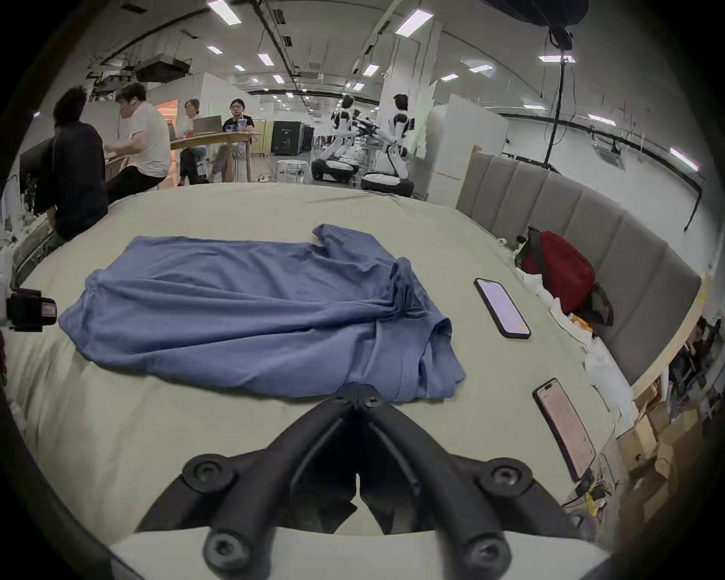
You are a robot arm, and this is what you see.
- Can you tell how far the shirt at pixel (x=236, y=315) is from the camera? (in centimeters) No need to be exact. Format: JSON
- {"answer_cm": 23}
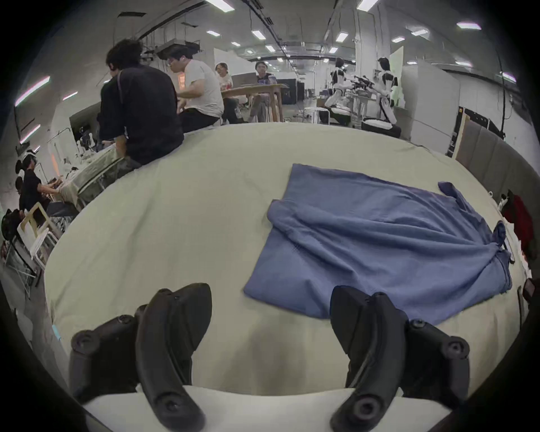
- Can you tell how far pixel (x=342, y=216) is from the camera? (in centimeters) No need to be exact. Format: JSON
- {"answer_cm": 23}
